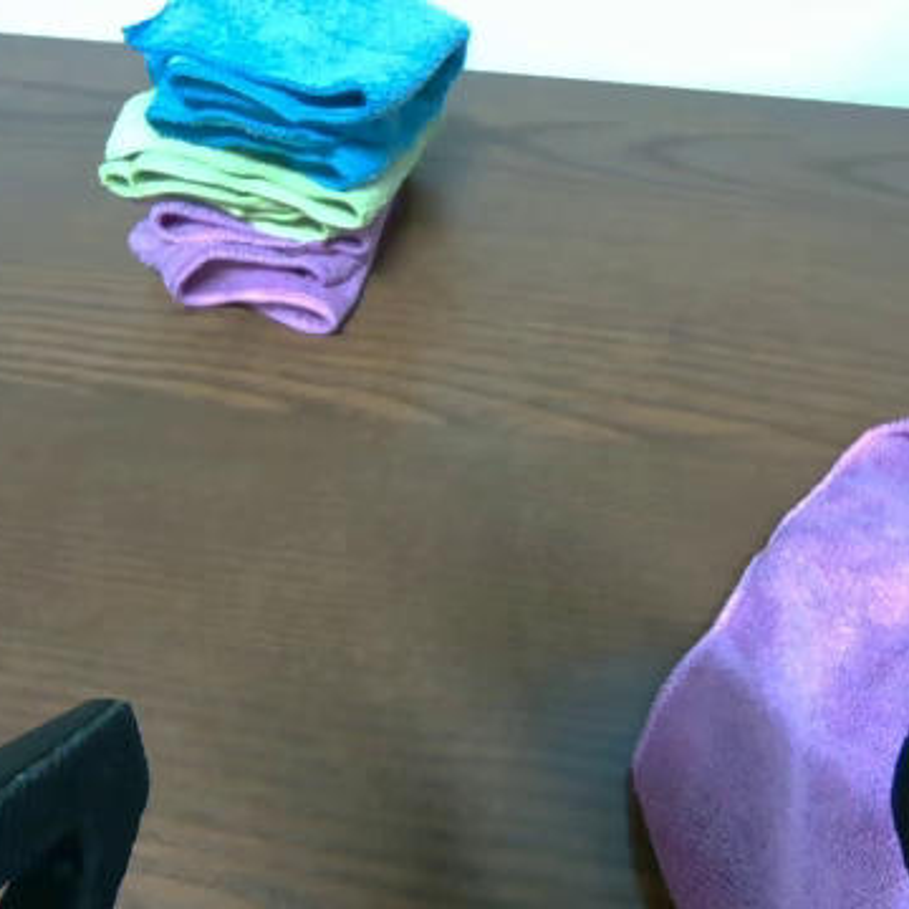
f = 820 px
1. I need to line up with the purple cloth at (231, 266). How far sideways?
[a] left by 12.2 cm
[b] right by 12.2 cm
a
